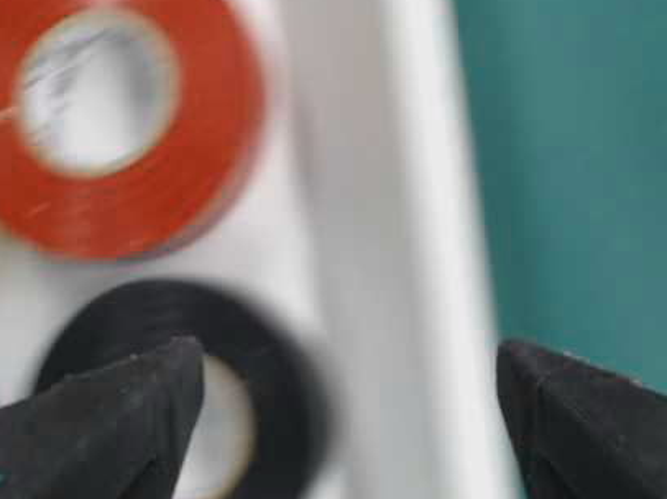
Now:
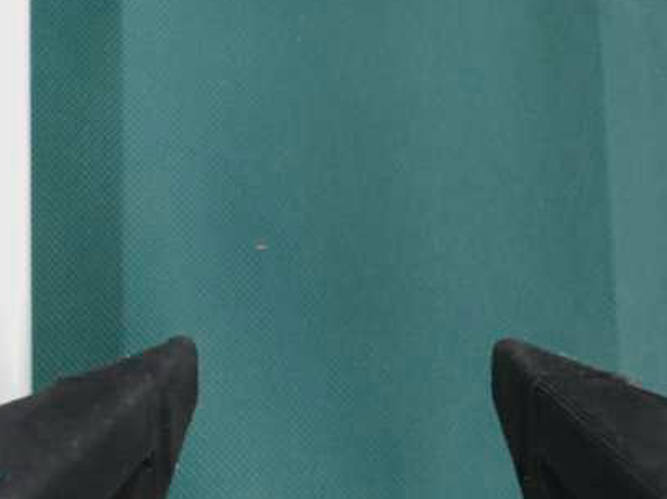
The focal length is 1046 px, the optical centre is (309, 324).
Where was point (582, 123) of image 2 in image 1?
out of view
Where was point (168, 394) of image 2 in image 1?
on the gripper
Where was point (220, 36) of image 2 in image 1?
out of view
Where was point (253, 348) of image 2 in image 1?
out of view
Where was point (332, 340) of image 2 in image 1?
out of view
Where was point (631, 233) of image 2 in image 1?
out of view
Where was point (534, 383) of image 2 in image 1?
on the gripper
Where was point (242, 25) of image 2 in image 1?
out of view
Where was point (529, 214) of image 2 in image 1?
out of view
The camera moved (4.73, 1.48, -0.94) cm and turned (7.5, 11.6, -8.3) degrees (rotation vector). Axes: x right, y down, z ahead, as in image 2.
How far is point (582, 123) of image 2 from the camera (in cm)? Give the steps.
Same point in image 1: out of view, so can't triangulate
Depth ≈ 25.9 cm
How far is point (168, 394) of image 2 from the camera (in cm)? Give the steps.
Same point in image 1: it moves with the camera, so can't triangulate
Depth ≈ 15.9 cm
